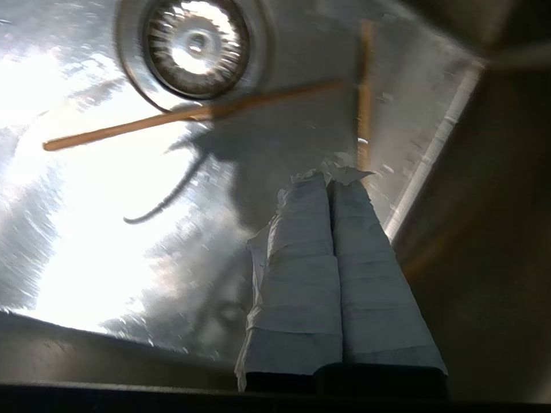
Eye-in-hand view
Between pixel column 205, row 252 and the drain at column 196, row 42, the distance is 0.174 m.
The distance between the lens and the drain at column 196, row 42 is 0.297 m.
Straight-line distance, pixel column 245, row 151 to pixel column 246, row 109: 0.036 m.
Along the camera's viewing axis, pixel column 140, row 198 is 0.312 m out.
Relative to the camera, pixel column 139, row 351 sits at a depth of 0.327 m.
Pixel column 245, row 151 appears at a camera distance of 0.321 m.
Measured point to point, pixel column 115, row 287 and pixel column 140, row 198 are 0.080 m apart.
